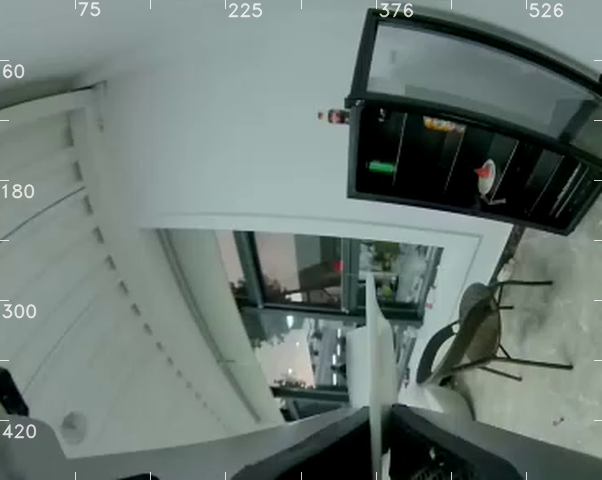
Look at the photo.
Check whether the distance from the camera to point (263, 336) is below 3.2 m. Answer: Yes.
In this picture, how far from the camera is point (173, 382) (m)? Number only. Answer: 2.46
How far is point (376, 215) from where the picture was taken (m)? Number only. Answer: 1.30
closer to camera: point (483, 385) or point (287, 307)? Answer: point (483, 385)
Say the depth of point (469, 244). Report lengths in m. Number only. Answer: 1.19
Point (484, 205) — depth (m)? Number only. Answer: 0.80
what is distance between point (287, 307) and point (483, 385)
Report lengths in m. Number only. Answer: 1.72
